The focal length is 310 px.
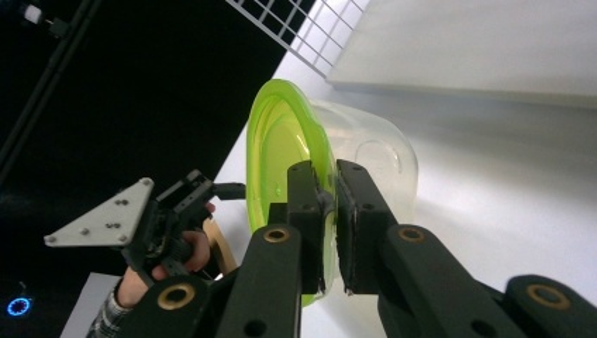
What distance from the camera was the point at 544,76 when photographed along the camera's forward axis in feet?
0.562

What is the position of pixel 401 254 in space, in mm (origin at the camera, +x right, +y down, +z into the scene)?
(22, 18, 65)

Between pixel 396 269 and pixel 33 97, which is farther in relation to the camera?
pixel 33 97

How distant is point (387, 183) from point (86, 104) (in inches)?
43.20

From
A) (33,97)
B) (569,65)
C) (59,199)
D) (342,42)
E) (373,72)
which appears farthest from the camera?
(59,199)

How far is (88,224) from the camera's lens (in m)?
0.257

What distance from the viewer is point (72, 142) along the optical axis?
976 millimetres

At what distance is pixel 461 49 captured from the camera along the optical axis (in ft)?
0.735

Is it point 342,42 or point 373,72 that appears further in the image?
point 342,42

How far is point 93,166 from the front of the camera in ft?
3.376

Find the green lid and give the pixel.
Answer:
(278, 149)

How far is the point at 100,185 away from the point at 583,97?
1228mm

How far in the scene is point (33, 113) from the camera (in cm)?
90.4

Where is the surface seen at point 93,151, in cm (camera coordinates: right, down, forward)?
(-68.0, -6.1, 101.4)

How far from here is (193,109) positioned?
113.4cm

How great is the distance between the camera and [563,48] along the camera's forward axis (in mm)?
169

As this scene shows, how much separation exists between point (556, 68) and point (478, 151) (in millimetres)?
60

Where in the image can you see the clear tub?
(373, 158)

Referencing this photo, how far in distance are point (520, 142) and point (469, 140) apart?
0.031 metres
